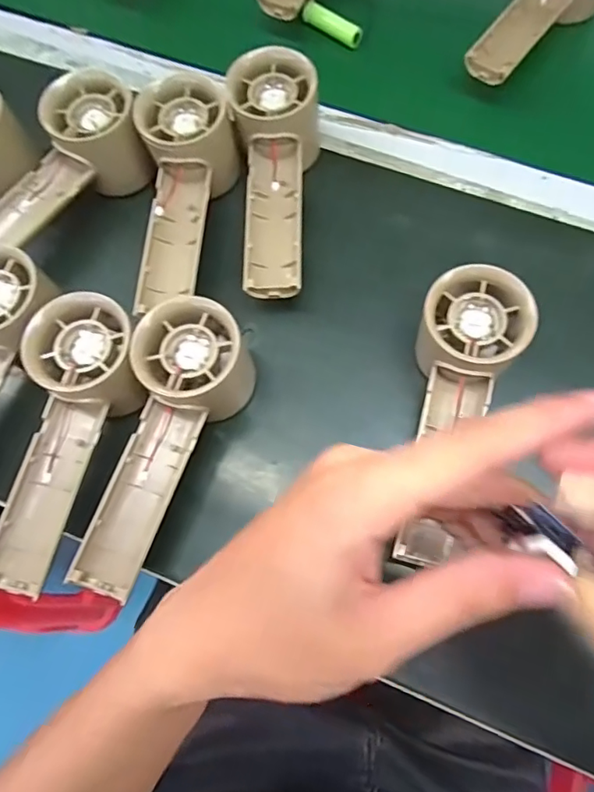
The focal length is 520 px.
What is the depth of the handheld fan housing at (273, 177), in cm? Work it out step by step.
Opposite edges: (270, 46), (277, 300)
Physical span ≈ 16.2 cm
Apparent span = √((277 − 270)² + (300 − 46)²) = 254 px
Depth = focal length × physical span ÷ apparent span = 520 × 16.2 ÷ 254 = 33.2 cm
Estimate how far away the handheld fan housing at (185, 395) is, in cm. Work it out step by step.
Opposite edges: (206, 297), (122, 602)
Physical span ≈ 17.2 cm
Apparent span = √((206 − 122)² + (602 − 297)²) = 316 px
Depth = focal length × physical span ÷ apparent span = 520 × 17.2 ÷ 316 = 28.3 cm
